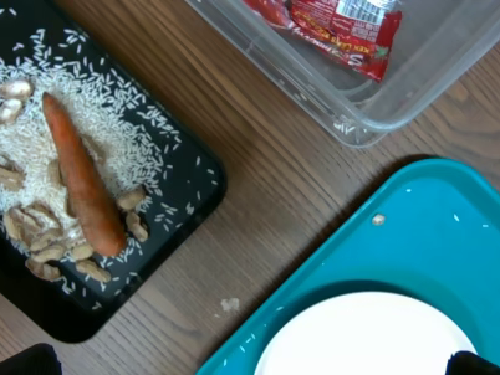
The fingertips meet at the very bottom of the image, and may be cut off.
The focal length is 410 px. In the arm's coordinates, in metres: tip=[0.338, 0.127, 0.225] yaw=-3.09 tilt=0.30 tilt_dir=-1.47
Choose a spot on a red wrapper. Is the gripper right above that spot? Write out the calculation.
Red wrapper: pixel (350, 26)
Where the gripper would land: (257, 222)
Error right in the image ≈ 0.061 m
Error up in the image ≈ 0.140 m
Image right, in the arm's axes = (cos(yaw), sin(yaw)) = (cos(-3.09), sin(-3.09)) = (-0.999, -0.052)
Image up, in the arm's axes = (-sin(yaw), cos(yaw)) = (0.052, -0.999)
Move = error right · image right + error up · image up = 0.061 · (-0.999, -0.052) + 0.140 · (0.052, -0.999) = (-0.054, -0.143) m
Target = tip + move = (0.338, 0.127) + (-0.054, -0.143) = (0.284, -0.016) m
Length of the move = √((-0.054)² + (-0.143)²) = 0.153 m
Lined up (within 0.02 m)? 0.153 ≥ 0.02, so no
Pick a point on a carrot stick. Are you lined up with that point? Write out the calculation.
Carrot stick: pixel (96, 211)
Where the gripper would land: (257, 222)
Error right in the image ≈ -0.120 m
Error up in the image ≈ 0.010 m
Image right, in the arm's axes = (cos(yaw), sin(yaw)) = (cos(-3.09), sin(-3.09)) = (-0.999, -0.052)
Image up, in the arm's axes = (-sin(yaw), cos(yaw)) = (0.052, -0.999)
Move = error right · image right + error up · image up = -0.120 · (-0.999, -0.052) + 0.010 · (0.052, -0.999) = (0.120, -0.004) m
Target = tip + move = (0.338, 0.127) + (0.120, -0.004) = (0.458, 0.123) m
Length of the move = √(0.120² + (-0.004)²) = 0.120 m
Lined up (within 0.02 m)? 0.120 ≥ 0.02, so no
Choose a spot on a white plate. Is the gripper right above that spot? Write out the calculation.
White plate: pixel (350, 371)
Where the gripper would land: (257, 222)
Error right in the image ≈ 0.078 m
Error up in the image ≈ -0.123 m
Image right, in the arm's axes = (cos(yaw), sin(yaw)) = (cos(-3.09), sin(-3.09)) = (-0.999, -0.052)
Image up, in the arm's axes = (-sin(yaw), cos(yaw)) = (0.052, -0.999)
Move = error right · image right + error up · image up = 0.078 · (-0.999, -0.052) + (-0.123) · (0.052, -0.999) = (-0.084, 0.119) m
Target = tip + move = (0.338, 0.127) + (-0.084, 0.119) = (0.254, 0.246) m
Length of the move = √((-0.084)² + 0.119²) = 0.146 m
Lined up (within 0.02 m)? 0.146 ≥ 0.02, so no
